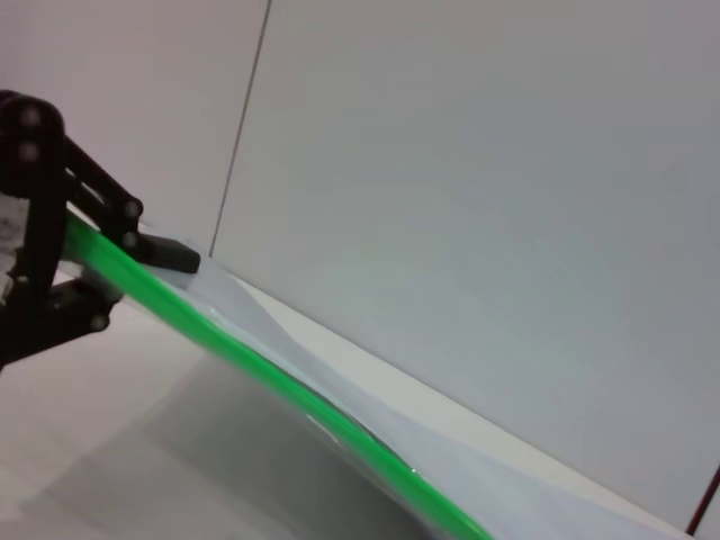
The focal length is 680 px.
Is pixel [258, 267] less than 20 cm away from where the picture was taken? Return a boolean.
false
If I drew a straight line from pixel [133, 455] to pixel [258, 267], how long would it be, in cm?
approximately 26.4 cm
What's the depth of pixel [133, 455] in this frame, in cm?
approximately 36.9 cm
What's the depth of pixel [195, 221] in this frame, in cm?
approximately 64.8 cm
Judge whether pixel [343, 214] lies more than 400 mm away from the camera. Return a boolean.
true
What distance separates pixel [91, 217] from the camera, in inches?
approximately 8.8 in
